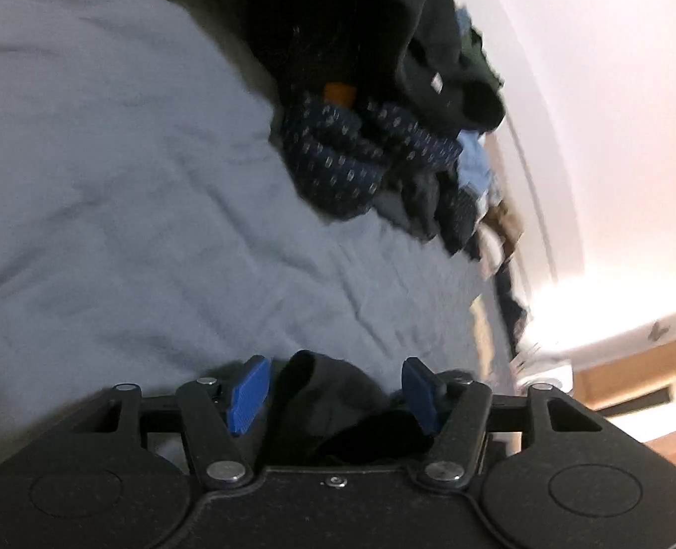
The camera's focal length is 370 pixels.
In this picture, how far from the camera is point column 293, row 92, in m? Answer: 0.254
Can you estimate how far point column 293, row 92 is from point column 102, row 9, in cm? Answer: 15.5
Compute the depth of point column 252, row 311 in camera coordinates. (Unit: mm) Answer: 186
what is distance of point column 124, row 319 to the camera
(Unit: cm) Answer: 12.3
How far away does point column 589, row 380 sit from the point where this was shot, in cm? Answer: 186.0
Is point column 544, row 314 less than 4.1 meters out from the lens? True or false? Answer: True
